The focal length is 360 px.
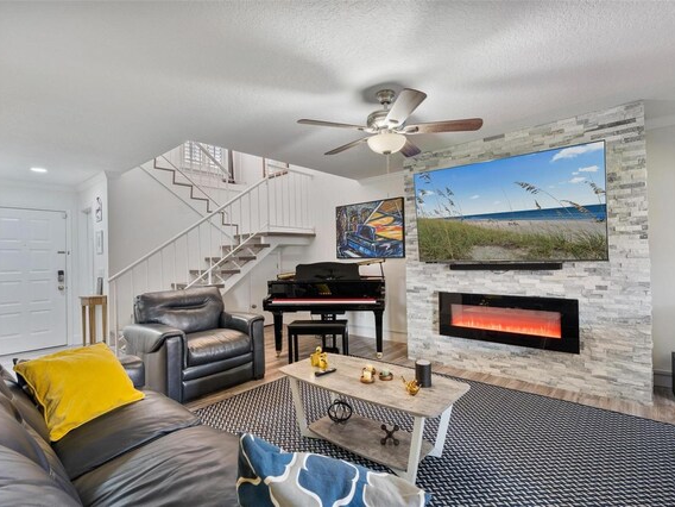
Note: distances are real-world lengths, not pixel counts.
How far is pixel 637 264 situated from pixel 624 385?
97 centimetres

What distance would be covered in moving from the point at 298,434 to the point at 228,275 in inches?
130

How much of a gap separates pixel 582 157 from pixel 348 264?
8.52 feet

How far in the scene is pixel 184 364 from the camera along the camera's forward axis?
9.73 ft

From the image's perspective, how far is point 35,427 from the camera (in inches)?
57.3

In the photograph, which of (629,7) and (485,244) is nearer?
(629,7)

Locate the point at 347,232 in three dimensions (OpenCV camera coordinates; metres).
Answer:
(0.16, -0.32, 5.40)

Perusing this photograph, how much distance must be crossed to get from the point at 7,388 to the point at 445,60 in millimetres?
2695

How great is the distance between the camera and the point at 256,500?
576mm

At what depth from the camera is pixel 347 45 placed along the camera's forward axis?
194 cm

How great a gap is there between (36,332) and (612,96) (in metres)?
6.92

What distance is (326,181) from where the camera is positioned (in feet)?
18.8

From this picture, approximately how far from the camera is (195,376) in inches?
119

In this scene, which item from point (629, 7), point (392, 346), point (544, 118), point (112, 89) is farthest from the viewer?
point (392, 346)

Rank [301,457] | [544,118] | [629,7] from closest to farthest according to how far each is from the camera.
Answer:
[301,457] < [629,7] < [544,118]

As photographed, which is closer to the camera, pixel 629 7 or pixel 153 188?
pixel 629 7

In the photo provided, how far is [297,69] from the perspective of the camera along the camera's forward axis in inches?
86.2

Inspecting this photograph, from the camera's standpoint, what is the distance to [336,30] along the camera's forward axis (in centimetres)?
182

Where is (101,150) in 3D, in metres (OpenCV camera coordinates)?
(-2.39, -1.04, 3.69)

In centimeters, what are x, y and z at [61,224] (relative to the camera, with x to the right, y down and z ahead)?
(-390, -41, 517)

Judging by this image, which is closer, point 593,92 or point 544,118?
point 593,92

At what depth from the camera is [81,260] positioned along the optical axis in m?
5.27

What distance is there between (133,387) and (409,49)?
2382mm
